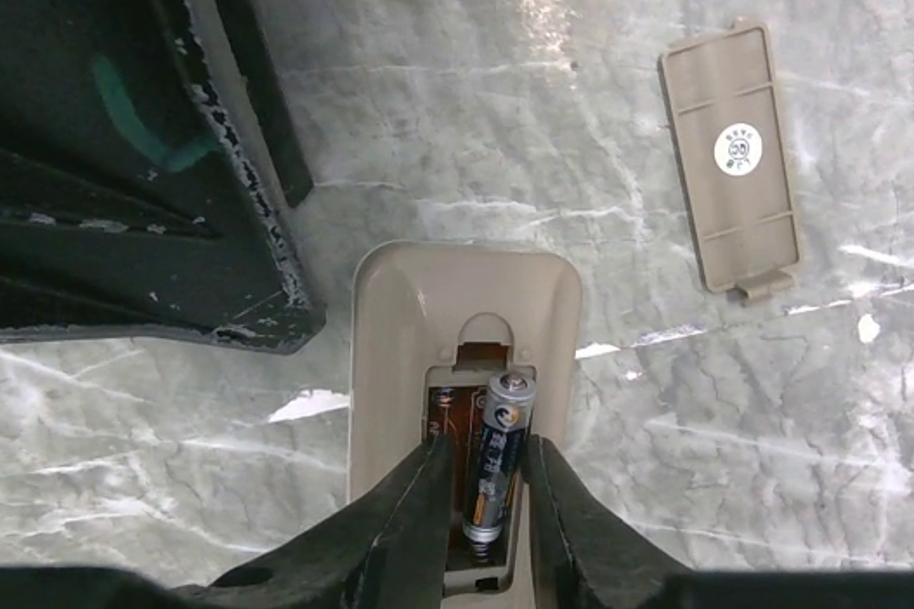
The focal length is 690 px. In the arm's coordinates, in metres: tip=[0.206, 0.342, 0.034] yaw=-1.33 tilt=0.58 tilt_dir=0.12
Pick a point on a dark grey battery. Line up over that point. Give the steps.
Dark grey battery: pixel (510, 391)
Going straight down, the gripper lands at: (485, 454)
Error right in the picture ≈ 0.005 m
Error up in the picture ≈ 0.016 m
Picture right, in the arm's axes = (cos(yaw), sin(yaw)) = (cos(-1.33), sin(-1.33)) = (0.238, -0.971)
Picture up, in the arm's axes = (-sin(yaw), cos(yaw)) = (0.971, 0.238)
Move = error right * picture right + error up * picture up = 0.005 * (0.238, -0.971) + 0.016 * (0.971, 0.238) = (0.017, -0.001) m
Goal = tip + move = (0.206, 0.342) + (0.017, -0.001) = (0.223, 0.341) m
Length of the move = sqrt(0.017^2 + (-0.001)^2) = 0.017 m
Lined up already (within 0.02 m)? 0.017 < 0.02, so yes
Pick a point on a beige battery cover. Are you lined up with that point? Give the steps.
Beige battery cover: pixel (718, 77)
Going straight down, the gripper lands at: (485, 454)
Error right in the picture ≈ 0.052 m
Error up in the picture ≈ 0.079 m
Picture right, in the arm's axes = (cos(yaw), sin(yaw)) = (cos(-1.33), sin(-1.33)) = (0.238, -0.971)
Picture up, in the arm's axes = (-sin(yaw), cos(yaw)) = (0.971, 0.238)
Move = error right * picture right + error up * picture up = 0.052 * (0.238, -0.971) + 0.079 * (0.971, 0.238) = (0.089, -0.032) m
Goal = tip + move = (0.206, 0.342) + (0.089, -0.032) = (0.295, 0.310) m
Length of the move = sqrt(0.089^2 + (-0.032)^2) = 0.095 m
Lined up (within 0.02 m)? 0.095 >= 0.02, so no
